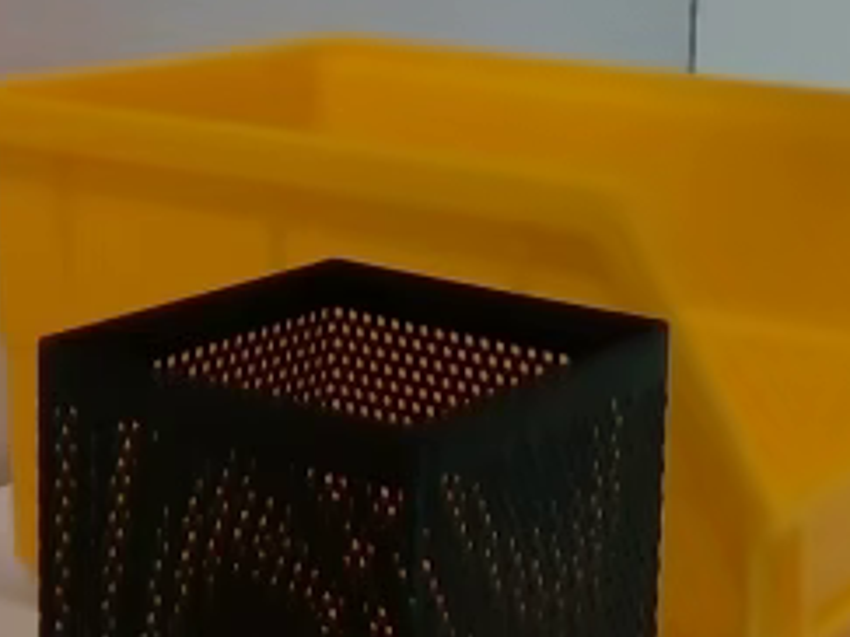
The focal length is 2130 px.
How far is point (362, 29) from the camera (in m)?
0.718
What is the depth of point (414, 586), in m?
0.291
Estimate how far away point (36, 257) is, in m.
0.485
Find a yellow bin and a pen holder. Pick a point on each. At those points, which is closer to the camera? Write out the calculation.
Yellow bin: pixel (767, 218), depth ≈ 53.5 cm
Pen holder: pixel (355, 498), depth ≈ 29.2 cm
Comparison: 29.2 < 53.5
Closer: pen holder
